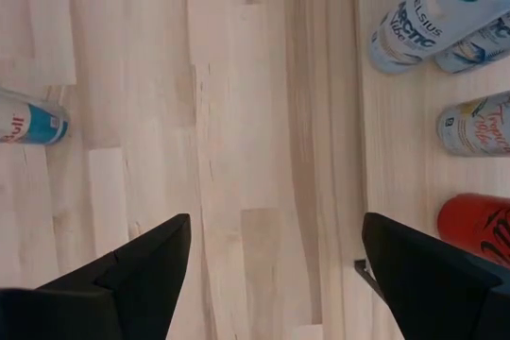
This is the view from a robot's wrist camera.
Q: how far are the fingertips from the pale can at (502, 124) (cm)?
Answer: about 23.5 centimetres
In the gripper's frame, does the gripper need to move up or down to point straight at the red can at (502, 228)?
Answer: down
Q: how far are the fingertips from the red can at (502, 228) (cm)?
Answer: about 23.6 centimetres
